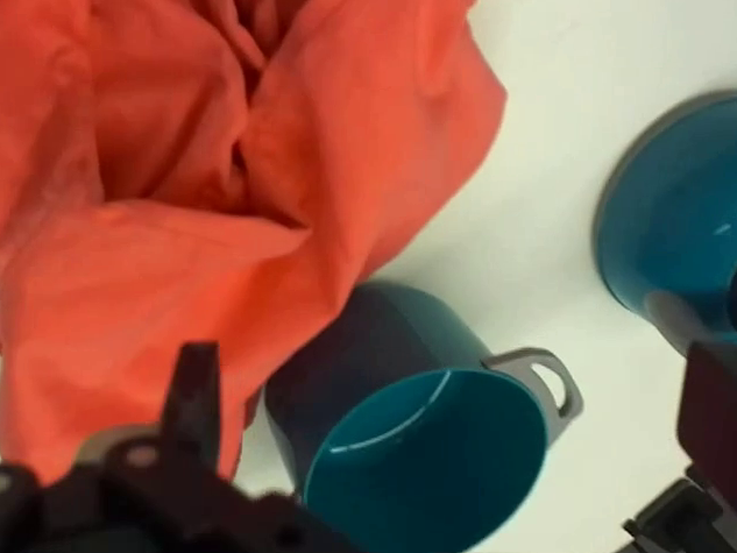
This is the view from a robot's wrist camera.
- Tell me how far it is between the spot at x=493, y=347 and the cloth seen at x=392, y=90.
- The cloth seen at x=392, y=90 lies at a distance from the spot at x=493, y=347 of about 221 mm.
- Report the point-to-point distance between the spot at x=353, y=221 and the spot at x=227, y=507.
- In the real scene, the spot at x=353, y=221 and the spot at x=227, y=507 are separated by 202 mm, point to point.
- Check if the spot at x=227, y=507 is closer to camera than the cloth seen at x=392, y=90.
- yes
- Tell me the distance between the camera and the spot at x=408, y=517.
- From the viewpoint of this photo, the spot at x=408, y=517 is 432 mm away.
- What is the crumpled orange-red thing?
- It is a piece of cloth.
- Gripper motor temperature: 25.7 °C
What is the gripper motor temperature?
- The gripper motor temperature is 25.7 °C.
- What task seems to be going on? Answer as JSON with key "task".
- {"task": "handling a cloth and toy-like cookware on a table"}
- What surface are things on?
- They are on a plain white or off-white surface.
